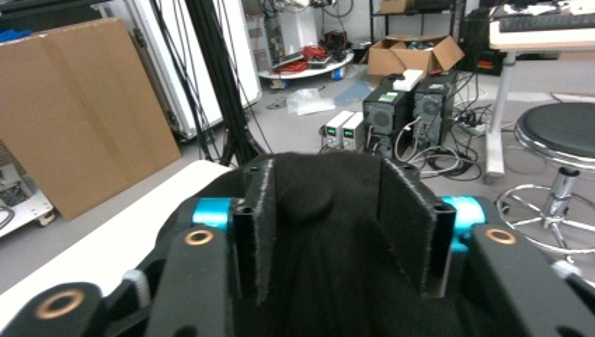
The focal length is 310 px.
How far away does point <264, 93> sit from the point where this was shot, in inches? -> The depth is 110 inches.
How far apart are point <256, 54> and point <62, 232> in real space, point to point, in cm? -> Straight line: 205 centimetres.
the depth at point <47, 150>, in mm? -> The depth is 1530 millimetres.
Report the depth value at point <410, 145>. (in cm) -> Depth: 166 centimetres.
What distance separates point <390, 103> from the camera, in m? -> About 1.43 metres from the camera.
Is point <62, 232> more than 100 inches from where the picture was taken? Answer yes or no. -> No
